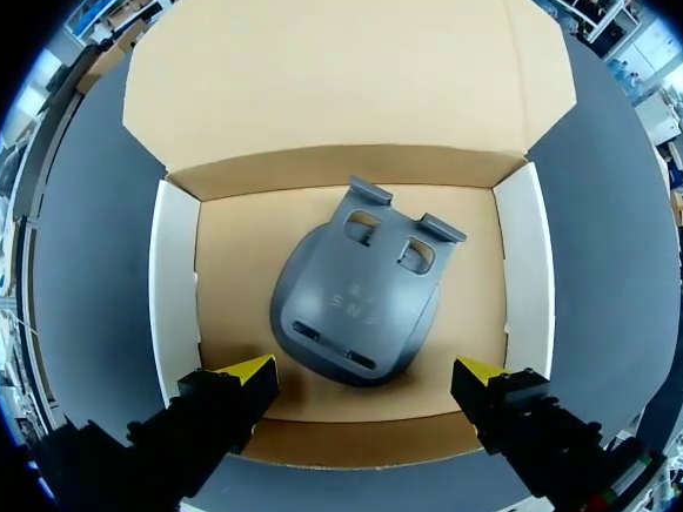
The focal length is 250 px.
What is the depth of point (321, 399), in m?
0.122
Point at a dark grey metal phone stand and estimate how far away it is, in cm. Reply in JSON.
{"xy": [355, 291], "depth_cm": 11.0}
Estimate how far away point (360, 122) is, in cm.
8.9
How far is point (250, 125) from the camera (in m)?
0.085
